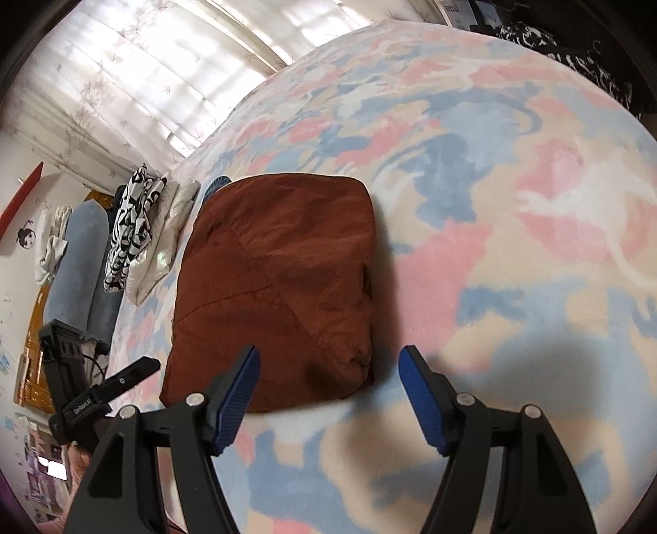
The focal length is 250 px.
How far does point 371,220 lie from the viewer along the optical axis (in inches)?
7.40

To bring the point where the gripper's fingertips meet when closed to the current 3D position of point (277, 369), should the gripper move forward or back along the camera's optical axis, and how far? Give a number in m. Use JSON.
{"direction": "forward", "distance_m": 0.031}

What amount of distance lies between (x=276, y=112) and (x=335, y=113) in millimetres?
269

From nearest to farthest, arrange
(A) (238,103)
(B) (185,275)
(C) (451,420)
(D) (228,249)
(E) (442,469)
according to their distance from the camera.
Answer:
(C) (451,420) → (E) (442,469) → (D) (228,249) → (B) (185,275) → (A) (238,103)

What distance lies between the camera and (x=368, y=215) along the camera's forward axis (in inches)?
7.51

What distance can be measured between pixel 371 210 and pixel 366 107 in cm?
24.0

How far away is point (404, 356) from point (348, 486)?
10.4 centimetres

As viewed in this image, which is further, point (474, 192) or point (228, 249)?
point (228, 249)

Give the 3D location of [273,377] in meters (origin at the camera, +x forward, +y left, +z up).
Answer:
(0.160, 0.039, -0.064)

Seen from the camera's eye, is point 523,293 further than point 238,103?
No

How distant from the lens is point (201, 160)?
778 mm

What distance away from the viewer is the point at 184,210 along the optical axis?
22.16 inches

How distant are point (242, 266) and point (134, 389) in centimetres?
48.4

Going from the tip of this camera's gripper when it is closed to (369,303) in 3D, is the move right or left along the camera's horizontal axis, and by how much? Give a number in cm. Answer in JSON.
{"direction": "right", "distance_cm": 2.2}

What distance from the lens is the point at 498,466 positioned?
0.09 meters

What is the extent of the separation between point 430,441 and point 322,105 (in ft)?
1.70

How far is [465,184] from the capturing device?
0.17 metres

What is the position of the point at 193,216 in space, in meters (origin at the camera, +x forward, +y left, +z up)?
(0.551, 0.343, 0.167)

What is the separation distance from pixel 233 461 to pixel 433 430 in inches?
8.30

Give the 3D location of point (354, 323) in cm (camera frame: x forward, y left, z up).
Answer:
(14.1, -1.4, -2.3)

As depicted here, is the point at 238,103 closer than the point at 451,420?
No

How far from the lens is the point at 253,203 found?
0.793 ft

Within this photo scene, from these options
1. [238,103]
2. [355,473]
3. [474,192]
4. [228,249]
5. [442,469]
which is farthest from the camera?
[238,103]

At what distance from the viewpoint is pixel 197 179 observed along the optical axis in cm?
67.1

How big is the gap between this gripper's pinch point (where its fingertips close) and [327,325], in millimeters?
21

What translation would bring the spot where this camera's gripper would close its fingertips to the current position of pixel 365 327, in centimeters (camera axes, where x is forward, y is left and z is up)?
(1.0, -1.9, 1.2)

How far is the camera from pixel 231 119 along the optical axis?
2.844 feet
